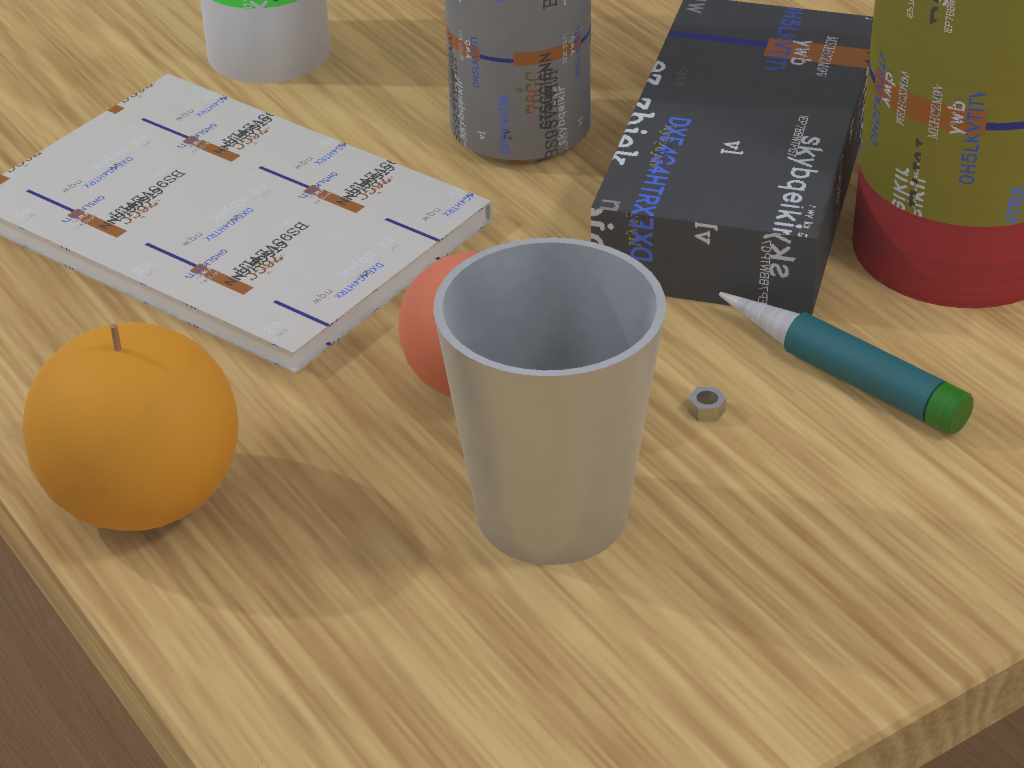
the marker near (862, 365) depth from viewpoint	80.4 cm.
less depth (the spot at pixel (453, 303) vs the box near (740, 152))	The spot at pixel (453, 303).
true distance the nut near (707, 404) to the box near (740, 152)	12.4 cm.
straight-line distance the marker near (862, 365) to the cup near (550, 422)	16.7 cm.
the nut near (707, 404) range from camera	81.0 cm.
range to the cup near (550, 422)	69.0 cm.
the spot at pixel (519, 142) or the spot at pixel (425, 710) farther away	The spot at pixel (519, 142).
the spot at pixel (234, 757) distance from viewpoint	67.6 cm.
